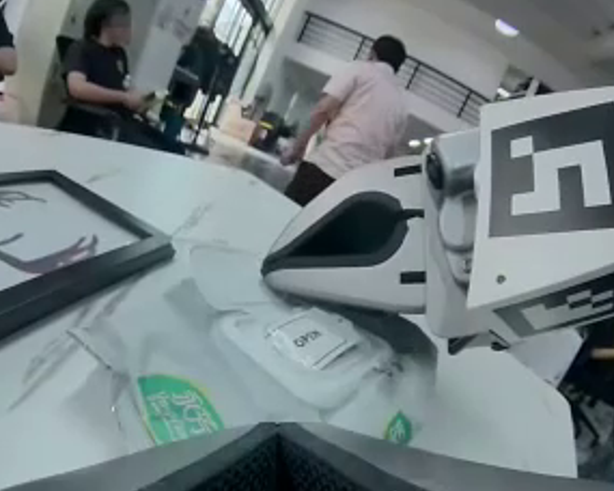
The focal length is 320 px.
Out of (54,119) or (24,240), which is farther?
(54,119)

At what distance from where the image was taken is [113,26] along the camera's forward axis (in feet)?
4.660

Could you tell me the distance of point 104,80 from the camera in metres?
1.485

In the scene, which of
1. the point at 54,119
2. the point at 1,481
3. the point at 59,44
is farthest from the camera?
the point at 54,119

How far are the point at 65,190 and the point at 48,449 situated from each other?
22.1cm

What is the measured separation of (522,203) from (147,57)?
10.065 feet

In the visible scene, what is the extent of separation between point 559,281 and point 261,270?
16.0 cm

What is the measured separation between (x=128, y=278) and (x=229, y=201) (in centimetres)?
27.9

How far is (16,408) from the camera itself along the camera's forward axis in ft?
0.271

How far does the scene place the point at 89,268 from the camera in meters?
0.157

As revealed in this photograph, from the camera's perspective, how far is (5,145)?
0.270 m

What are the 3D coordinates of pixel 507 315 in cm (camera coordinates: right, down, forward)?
(7.7, 2.6, 11.6)

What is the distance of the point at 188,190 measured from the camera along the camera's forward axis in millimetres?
412

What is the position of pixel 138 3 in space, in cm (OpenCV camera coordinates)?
(-118.4, -182.5, 192.3)

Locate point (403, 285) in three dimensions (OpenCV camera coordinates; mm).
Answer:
(49, 20, 161)

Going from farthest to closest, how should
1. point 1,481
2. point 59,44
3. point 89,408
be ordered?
1. point 59,44
2. point 89,408
3. point 1,481

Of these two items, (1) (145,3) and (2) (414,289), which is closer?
(2) (414,289)

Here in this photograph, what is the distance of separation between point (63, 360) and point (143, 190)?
0.264m

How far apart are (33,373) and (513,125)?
0.738 feet

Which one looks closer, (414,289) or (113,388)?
(113,388)

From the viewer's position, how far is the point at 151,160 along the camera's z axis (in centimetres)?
46.6

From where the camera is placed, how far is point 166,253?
227mm

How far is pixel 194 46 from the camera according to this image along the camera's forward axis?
11.190 feet
